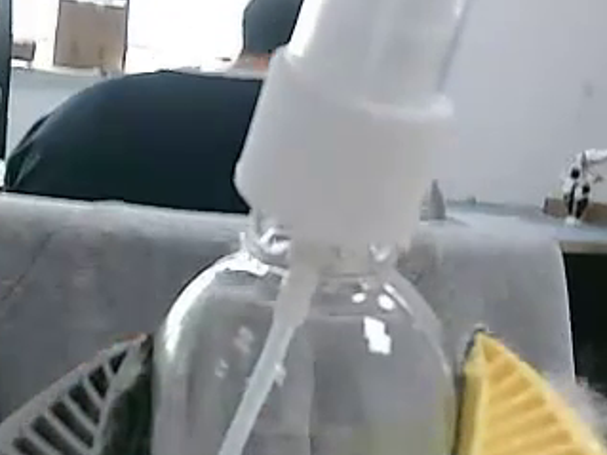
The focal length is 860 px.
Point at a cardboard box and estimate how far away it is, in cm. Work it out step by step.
Position in the image: (90, 27)
Opposite edges: (55, 31), (126, 37)
Apparent size = √((126 − 55)² + (37 − 31)²) = 71 px
Physical size ≈ 21.4 cm
Distance from the camera = focal length × physical size / apparent size = 860 × 21.4 / 71 = 259.2 cm
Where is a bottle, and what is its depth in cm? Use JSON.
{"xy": [307, 396], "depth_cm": 10.5}
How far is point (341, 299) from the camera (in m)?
0.105
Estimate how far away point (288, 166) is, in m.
0.102
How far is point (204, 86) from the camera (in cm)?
85.8
